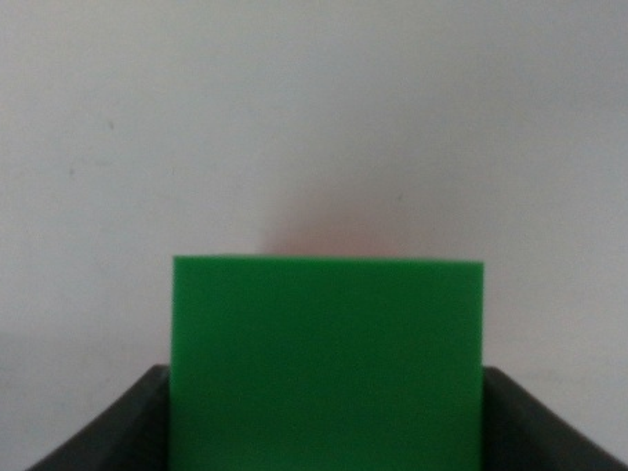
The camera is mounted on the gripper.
What horizontal-and-vertical displacement aligns the gripper with the green cube at (327,373) in m?
Answer:
Right 0.000m, up 0.014m.
